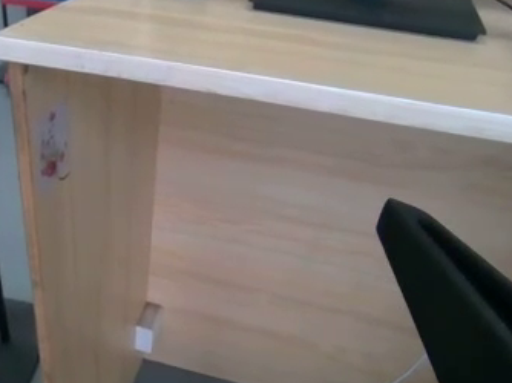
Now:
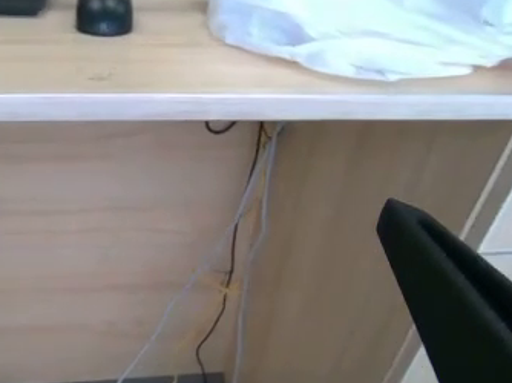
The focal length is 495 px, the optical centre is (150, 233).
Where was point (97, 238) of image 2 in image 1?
[366, 263]
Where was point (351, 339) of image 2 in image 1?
out of view
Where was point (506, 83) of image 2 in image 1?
out of view
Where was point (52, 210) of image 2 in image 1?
[333, 226]
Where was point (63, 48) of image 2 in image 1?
out of view
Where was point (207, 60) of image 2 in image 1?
out of view
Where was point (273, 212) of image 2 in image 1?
out of view
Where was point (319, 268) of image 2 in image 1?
out of view
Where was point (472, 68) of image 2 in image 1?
out of view
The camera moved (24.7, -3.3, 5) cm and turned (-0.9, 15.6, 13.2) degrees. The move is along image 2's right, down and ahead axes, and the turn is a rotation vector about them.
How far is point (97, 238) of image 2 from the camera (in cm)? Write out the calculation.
Match in image 1: (366, 263)
Lens distortion: small
Without the rotation = (366, 263) rotated by (0.9, -15.6, -13.2) degrees = (221, 222)
Parallax in x = 221 - 97 = 124 px
Pixels from centre = 221 - 150 = 71 px
Depth = (focal length × move right - pixels from centre × move ahead) / parallax = (495 × 24.7 - 71 × 5) / 124 = (12226.5 - 355) / 124 = 11871.5 / 124 = 95.7 cm
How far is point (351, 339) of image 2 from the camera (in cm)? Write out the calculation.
Match in image 1: out of view, so can't triangulate
Depth ≈ 64.6 cm
